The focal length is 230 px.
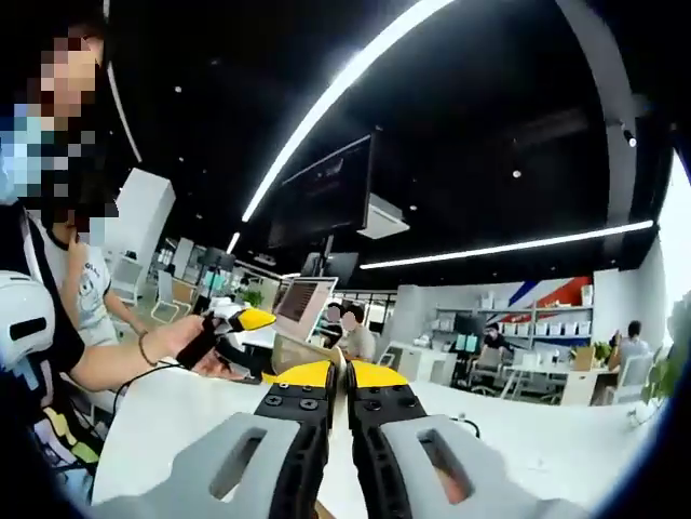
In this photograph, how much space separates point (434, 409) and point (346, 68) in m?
2.120

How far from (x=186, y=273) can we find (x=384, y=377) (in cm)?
610.4

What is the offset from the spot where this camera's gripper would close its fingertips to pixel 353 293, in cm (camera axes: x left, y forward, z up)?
(-30.4, 611.7, -89.0)

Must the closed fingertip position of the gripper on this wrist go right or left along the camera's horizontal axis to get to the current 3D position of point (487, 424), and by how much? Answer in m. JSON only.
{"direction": "right", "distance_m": 0.397}

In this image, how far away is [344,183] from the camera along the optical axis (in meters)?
0.737

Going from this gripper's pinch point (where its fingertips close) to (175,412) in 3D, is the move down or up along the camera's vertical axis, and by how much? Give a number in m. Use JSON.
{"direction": "down", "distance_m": 0.190}

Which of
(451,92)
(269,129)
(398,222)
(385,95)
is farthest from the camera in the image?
(398,222)

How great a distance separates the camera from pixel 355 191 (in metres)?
0.687

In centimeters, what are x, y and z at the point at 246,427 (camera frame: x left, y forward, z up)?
(2.8, 4.9, -4.9)

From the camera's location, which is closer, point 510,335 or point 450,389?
point 450,389

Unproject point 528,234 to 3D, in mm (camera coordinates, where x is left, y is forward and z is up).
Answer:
(-3181, 2923, 428)

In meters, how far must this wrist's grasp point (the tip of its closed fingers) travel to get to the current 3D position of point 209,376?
0.295

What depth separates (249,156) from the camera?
3043 mm

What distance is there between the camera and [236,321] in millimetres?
266

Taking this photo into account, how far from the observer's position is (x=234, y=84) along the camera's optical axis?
180.3 centimetres

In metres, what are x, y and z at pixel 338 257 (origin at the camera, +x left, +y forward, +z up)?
(0.035, 2.168, 0.013)

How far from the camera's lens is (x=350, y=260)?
81.78 inches

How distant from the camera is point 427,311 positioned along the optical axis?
5277mm

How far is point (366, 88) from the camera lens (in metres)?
1.774

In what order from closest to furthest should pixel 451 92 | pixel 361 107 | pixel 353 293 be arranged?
1. pixel 451 92
2. pixel 361 107
3. pixel 353 293

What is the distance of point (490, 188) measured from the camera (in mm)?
2460

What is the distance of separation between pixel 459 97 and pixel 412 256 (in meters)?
3.496

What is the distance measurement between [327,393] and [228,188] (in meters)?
4.765

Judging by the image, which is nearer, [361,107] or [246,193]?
[361,107]

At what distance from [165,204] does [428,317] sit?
6873 mm

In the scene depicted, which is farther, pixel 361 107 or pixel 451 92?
pixel 361 107

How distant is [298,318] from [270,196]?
3541 millimetres
